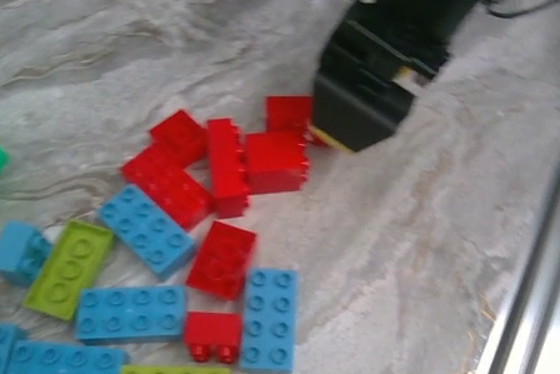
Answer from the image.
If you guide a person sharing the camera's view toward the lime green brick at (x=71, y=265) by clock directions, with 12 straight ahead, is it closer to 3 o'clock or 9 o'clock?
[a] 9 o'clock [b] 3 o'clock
a
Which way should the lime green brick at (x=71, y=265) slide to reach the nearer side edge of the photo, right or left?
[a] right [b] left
b
